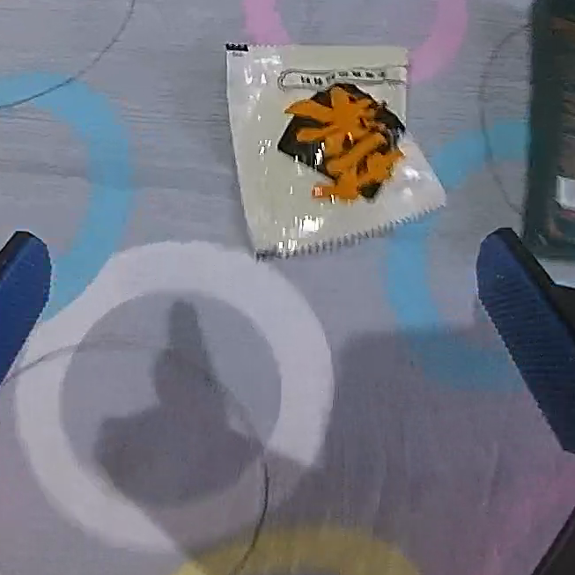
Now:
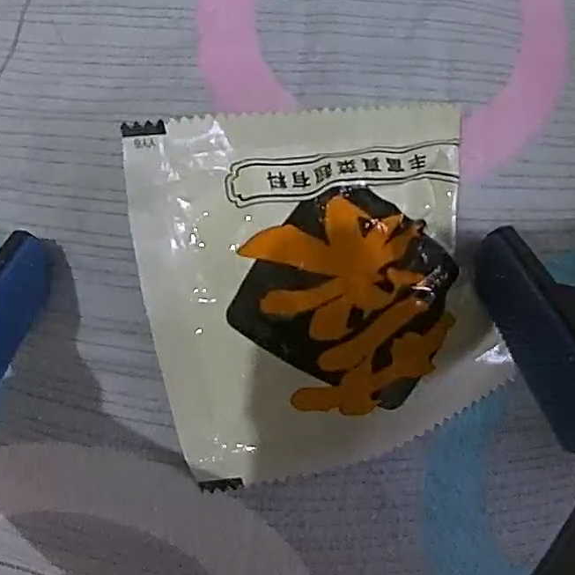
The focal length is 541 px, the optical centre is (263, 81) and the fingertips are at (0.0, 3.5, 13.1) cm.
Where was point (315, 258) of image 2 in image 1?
[325, 114]
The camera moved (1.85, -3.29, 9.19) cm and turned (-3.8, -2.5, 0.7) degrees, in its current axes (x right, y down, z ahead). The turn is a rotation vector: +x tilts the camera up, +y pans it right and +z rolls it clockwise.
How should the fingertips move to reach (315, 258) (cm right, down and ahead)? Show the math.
Match in image 1: (325, 114)
Lens distortion: small
With the camera's turn undone = (325, 114) rotated by (3.8, 2.5, -0.7) degrees = (349, 77)
Parallax in y = 77 - 258 = -181 px
Pixels from centre = 77 - 81 = -4 px
Depth = (focal length * move down - pixels from centre * move ahead) / parallax = (541 * (-3.29) - (-4) * 9.19) / (-181) = (-1779.89 - (-36.76)) / (-181) = -1743.13 / (-181) = 9.6 cm
Right of the camera ~ 1.0 cm
Down from the camera ~ 3.3 cm
Offset = (right, down, depth) - fingertips = (1.0, 3.3, 9.6) - (0.0, 3.5, 13.1) = (1.0, -0.2, -3.5) cm
Between the fingers? maybe
